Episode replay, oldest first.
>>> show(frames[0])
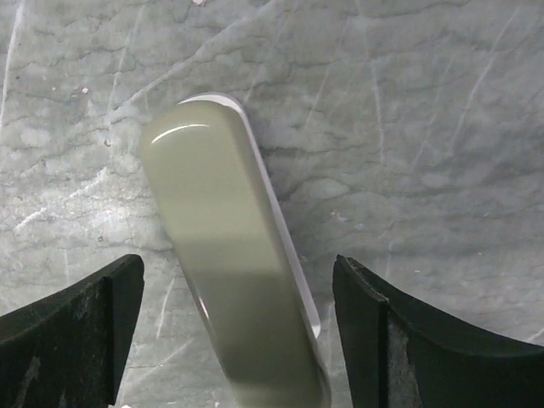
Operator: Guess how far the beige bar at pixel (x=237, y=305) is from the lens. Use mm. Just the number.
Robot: 121
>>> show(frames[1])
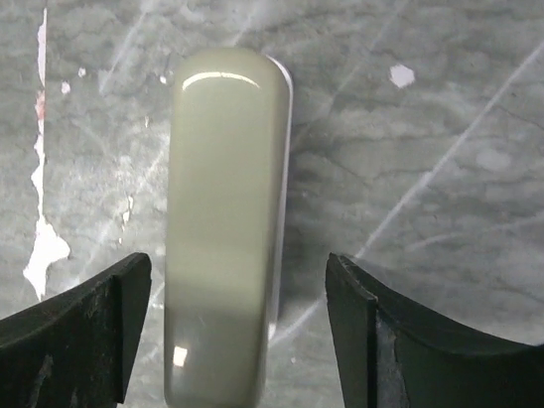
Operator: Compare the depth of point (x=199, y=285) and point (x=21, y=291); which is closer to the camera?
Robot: point (x=199, y=285)
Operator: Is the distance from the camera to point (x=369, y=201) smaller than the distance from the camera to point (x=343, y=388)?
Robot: no
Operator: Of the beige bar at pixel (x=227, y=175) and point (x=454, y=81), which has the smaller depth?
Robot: beige bar at pixel (x=227, y=175)
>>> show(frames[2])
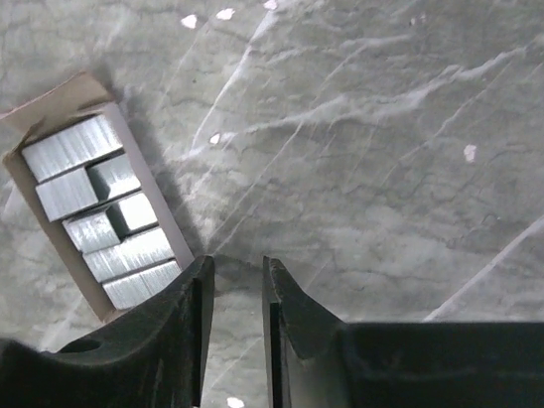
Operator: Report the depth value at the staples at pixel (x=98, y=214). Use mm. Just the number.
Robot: 141
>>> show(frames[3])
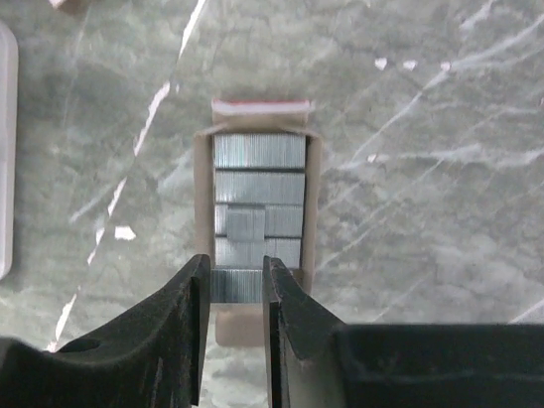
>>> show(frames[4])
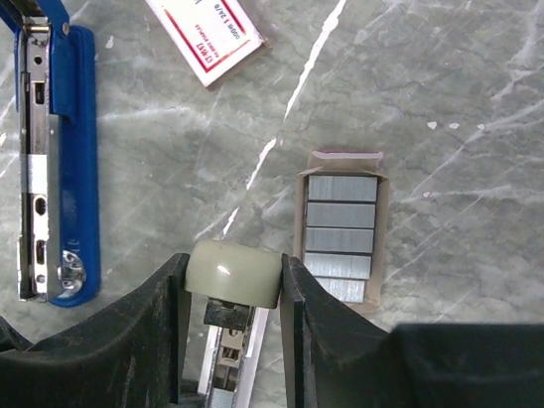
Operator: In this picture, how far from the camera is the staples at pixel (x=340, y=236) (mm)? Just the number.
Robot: 225
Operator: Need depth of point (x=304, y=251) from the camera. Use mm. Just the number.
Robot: 230
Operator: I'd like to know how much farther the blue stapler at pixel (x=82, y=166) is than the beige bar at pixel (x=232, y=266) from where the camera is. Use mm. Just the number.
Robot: 105
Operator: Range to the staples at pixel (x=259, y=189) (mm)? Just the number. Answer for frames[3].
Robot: 168
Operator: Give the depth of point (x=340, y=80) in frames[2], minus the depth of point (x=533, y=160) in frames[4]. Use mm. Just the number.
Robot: -92
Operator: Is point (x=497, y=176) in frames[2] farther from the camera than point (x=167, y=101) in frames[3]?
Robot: no
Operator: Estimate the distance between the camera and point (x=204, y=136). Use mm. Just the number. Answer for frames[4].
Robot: 229
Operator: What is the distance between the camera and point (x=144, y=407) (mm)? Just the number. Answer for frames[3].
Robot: 61
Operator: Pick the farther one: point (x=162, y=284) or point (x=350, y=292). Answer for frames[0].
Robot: point (x=162, y=284)
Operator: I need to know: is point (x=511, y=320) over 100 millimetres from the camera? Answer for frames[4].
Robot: yes
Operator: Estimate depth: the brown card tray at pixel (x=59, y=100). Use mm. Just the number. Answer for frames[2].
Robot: 135
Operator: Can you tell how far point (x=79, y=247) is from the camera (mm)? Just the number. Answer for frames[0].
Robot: 164
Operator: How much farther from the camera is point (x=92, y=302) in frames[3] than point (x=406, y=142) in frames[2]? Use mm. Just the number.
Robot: 50
